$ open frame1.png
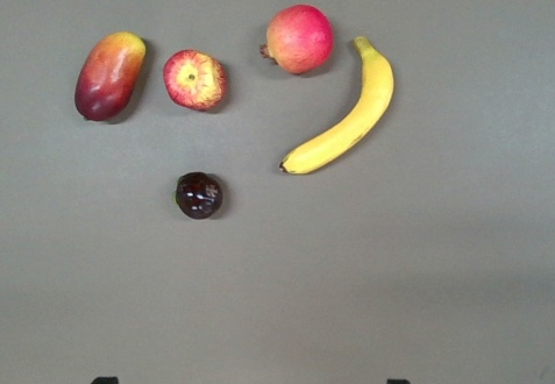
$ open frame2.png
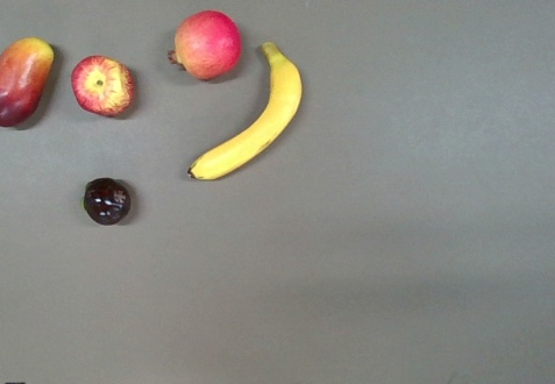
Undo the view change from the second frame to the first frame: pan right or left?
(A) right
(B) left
(A)
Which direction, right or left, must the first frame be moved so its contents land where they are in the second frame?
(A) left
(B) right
(A)
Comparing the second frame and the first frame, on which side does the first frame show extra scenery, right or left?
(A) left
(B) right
(A)
